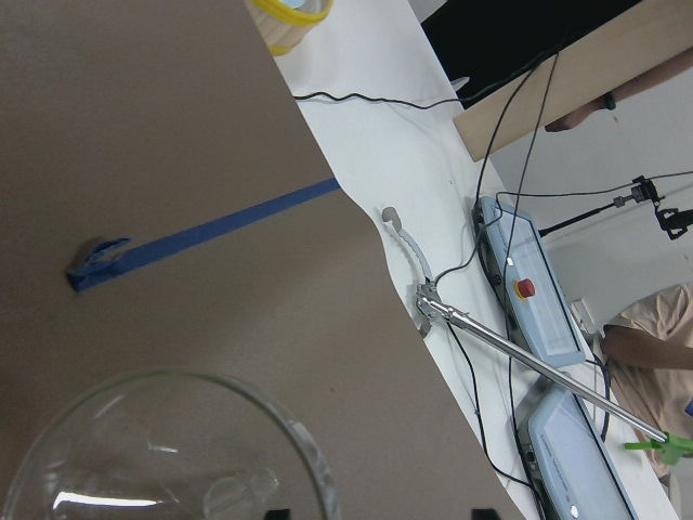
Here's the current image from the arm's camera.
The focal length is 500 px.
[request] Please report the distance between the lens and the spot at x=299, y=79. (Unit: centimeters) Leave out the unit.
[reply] 60.8
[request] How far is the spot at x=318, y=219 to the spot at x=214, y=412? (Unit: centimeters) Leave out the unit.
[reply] 16.1
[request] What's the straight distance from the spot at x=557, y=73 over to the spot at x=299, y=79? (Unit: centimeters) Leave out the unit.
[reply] 45.9
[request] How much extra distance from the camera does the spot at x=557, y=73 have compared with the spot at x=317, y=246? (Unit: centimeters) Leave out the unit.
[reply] 47.1
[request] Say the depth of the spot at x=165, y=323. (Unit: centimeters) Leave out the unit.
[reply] 24.3
